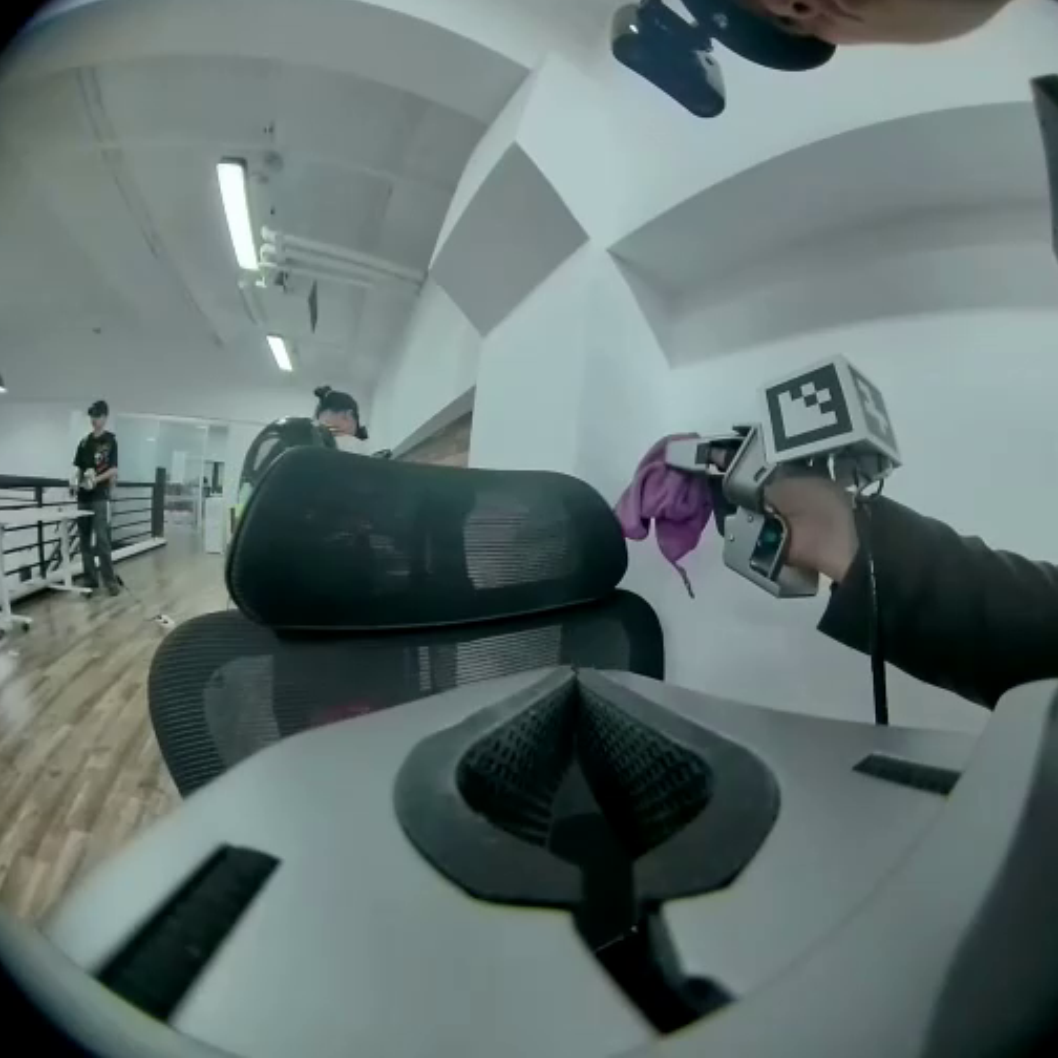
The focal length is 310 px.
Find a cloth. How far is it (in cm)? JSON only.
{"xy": [670, 500], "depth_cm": 30.3}
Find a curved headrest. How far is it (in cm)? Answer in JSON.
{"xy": [345, 540], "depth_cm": 23.2}
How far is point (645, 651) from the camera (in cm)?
43.5
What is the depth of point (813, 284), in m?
0.317
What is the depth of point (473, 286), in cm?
57.8
